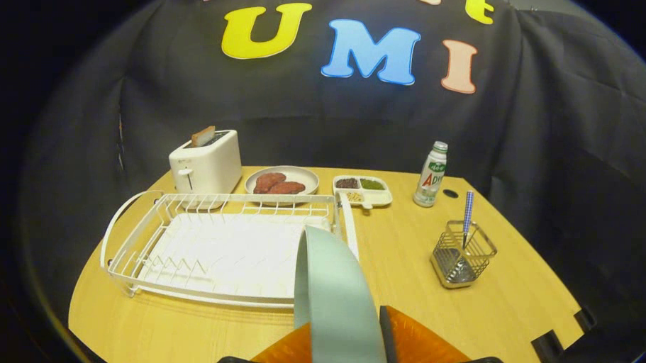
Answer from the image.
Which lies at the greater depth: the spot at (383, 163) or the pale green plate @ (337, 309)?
The spot at (383, 163) lies farther out.
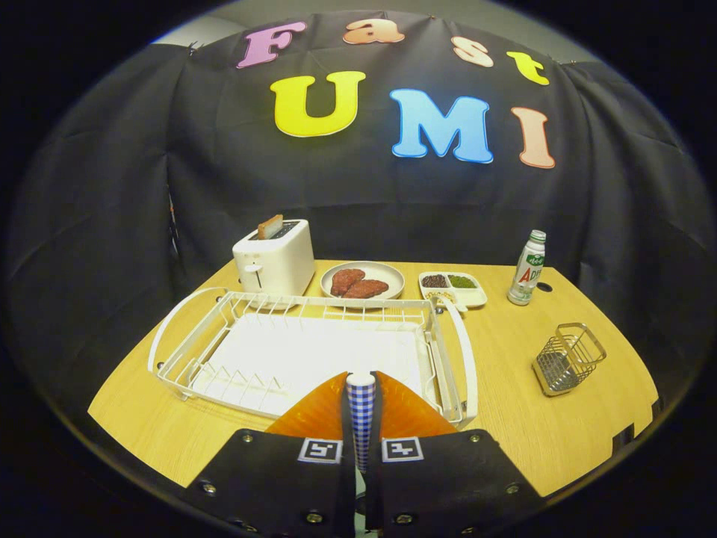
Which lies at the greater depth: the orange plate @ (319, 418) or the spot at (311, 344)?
The spot at (311, 344) lies farther out.
